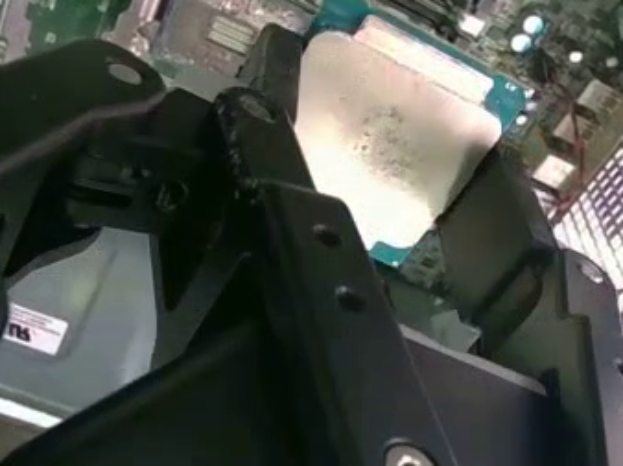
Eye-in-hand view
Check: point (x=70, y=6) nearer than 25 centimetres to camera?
No
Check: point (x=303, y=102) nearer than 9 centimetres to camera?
No
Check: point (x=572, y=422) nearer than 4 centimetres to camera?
No
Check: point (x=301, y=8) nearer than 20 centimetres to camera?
No
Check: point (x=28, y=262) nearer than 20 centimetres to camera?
Yes
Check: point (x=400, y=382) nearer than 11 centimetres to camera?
Yes
